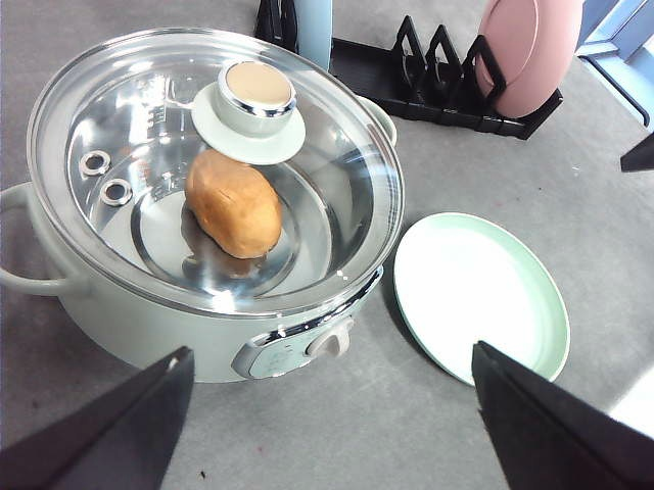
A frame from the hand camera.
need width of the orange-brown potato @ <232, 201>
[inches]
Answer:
roughly 3.4 inches
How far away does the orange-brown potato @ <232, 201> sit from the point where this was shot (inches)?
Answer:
roughly 13.3 inches
